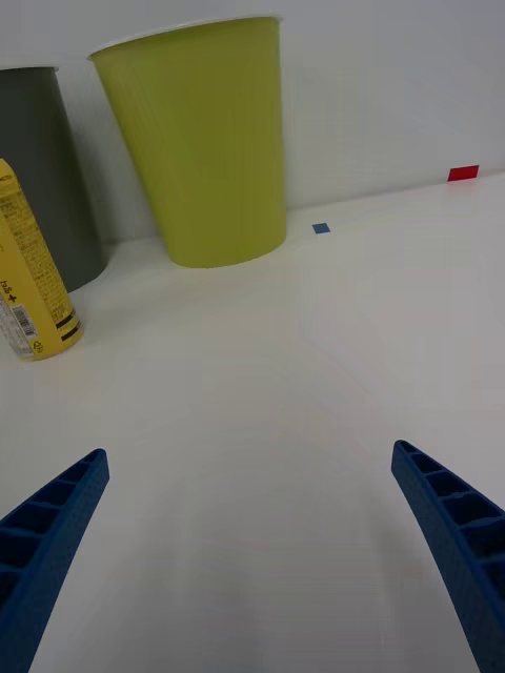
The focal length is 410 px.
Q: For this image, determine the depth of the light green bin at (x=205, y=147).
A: 41.2 cm.
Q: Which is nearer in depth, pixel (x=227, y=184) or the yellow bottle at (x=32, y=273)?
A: The yellow bottle at (x=32, y=273).
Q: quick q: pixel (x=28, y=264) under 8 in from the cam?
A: No.
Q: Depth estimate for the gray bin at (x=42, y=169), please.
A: 43.1 cm.
